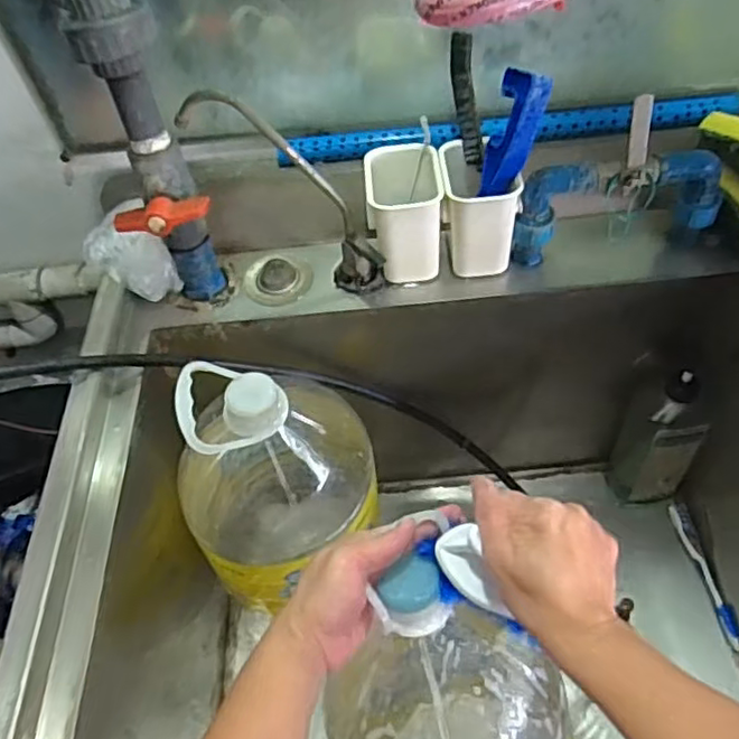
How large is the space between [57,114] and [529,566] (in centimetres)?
64.1

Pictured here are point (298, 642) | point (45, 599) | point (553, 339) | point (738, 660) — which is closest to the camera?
point (298, 642)

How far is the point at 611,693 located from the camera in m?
0.399

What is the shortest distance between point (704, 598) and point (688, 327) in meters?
0.352

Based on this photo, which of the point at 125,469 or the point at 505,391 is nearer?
the point at 125,469

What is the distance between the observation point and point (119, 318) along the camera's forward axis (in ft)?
2.371

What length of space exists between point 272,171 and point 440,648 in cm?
50.7

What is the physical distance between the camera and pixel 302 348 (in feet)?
2.509

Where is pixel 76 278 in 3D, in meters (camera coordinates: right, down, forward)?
(-0.370, -0.118, 0.897)

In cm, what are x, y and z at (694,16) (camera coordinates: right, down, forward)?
(32.1, -34.8, 66.3)

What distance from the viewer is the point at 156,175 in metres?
0.632

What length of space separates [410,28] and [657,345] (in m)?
0.489

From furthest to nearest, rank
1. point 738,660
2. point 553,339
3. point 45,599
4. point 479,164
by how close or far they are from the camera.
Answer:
point 553,339, point 738,660, point 479,164, point 45,599

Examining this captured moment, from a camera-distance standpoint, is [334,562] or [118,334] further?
[118,334]

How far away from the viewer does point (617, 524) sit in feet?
3.274

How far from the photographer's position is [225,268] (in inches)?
30.42

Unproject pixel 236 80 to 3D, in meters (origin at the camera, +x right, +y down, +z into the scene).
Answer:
(-0.139, -0.305, 0.723)

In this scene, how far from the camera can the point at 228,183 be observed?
0.759 metres

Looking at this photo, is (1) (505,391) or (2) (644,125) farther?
(1) (505,391)

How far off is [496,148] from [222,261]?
1.063 ft

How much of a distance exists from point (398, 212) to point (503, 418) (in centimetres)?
55.3

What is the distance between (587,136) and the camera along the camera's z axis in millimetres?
741

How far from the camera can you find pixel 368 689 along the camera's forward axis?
0.524 metres
